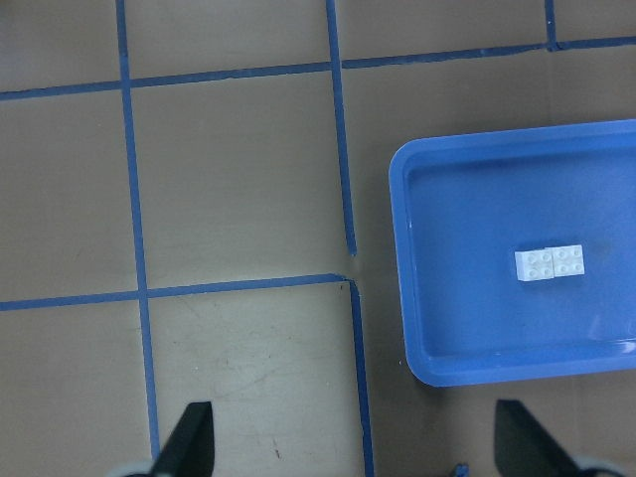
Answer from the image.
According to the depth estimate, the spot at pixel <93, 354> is 52.3 centimetres from the camera.
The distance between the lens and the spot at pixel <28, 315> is 52.4 centimetres.
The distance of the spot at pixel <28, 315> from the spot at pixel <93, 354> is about 8.8 centimetres.
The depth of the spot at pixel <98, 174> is 52.5 centimetres.
